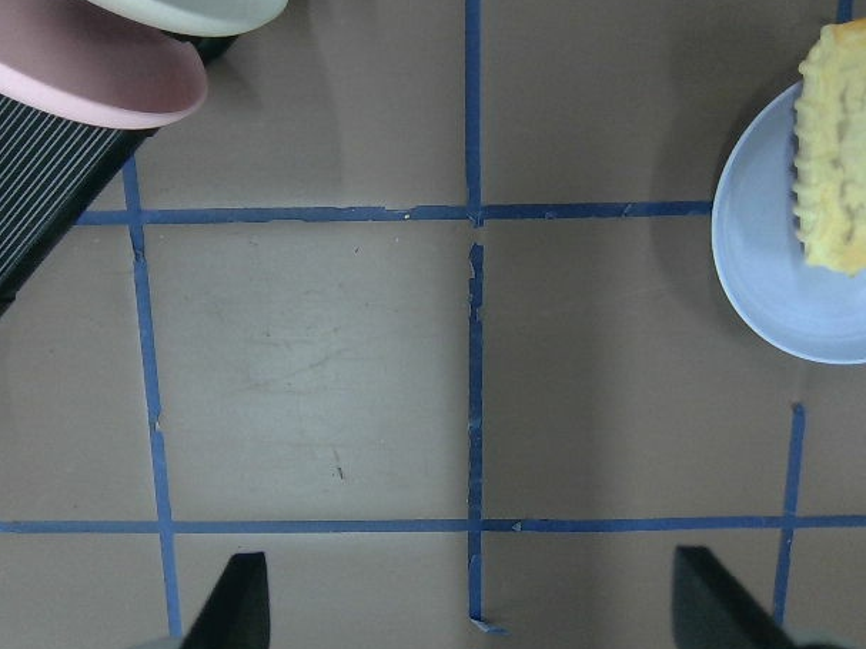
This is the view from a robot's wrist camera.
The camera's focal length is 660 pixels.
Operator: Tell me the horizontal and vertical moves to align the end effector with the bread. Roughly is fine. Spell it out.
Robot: ten inches to the right; five inches up
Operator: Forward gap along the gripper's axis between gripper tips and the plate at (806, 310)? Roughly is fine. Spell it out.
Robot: twelve inches
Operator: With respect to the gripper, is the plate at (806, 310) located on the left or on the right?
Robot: right
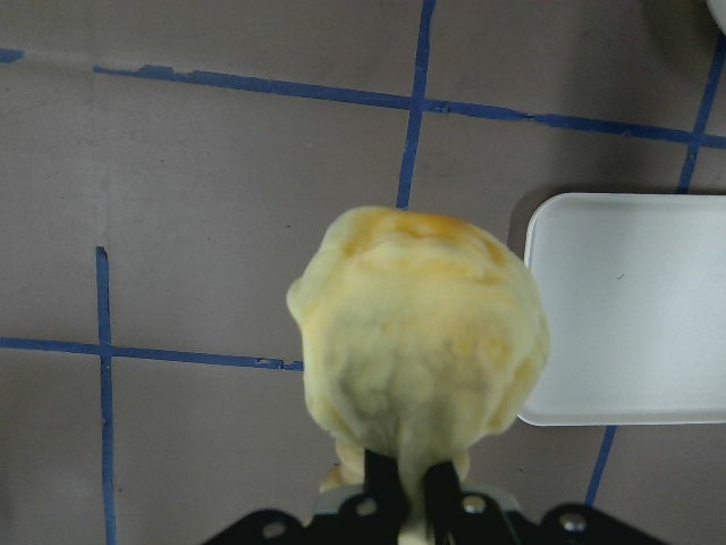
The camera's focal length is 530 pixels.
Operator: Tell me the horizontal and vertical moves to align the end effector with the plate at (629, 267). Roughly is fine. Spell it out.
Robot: nine inches to the right; one inch up
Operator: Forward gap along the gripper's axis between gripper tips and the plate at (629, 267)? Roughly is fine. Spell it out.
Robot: twelve inches
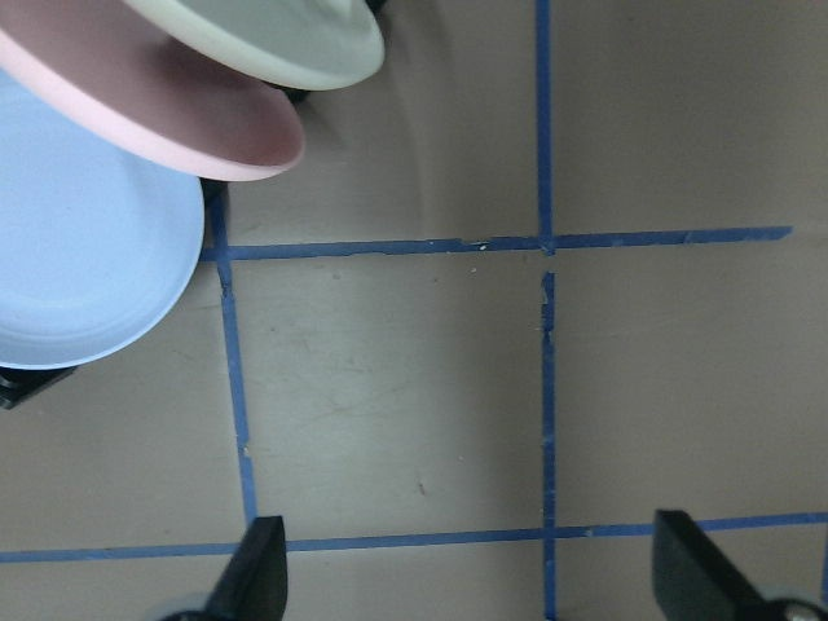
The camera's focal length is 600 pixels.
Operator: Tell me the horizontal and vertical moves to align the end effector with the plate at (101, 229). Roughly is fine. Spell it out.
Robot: nine inches to the left; three inches up
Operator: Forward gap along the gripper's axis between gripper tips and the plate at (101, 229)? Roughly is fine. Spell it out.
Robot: ten inches
